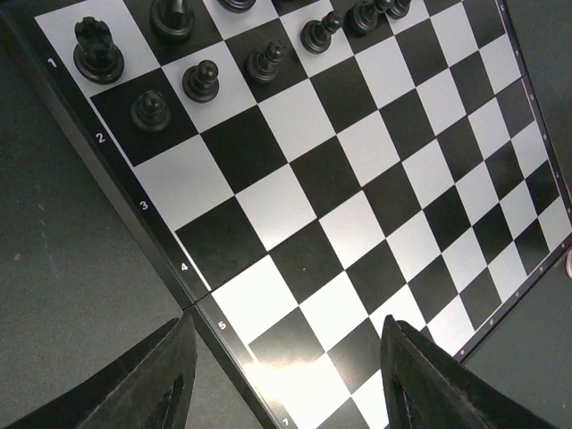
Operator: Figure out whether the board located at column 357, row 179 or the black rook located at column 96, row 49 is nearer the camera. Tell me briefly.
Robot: The black rook.
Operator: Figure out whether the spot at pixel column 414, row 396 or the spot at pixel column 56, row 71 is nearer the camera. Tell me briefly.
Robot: The spot at pixel column 414, row 396.
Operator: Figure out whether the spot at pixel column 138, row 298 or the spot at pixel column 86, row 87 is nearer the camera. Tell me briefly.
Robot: The spot at pixel column 86, row 87.
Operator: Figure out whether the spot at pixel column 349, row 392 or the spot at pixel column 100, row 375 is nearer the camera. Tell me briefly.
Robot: The spot at pixel column 100, row 375.
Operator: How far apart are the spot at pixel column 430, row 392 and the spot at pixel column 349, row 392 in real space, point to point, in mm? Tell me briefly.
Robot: 144 mm or so.
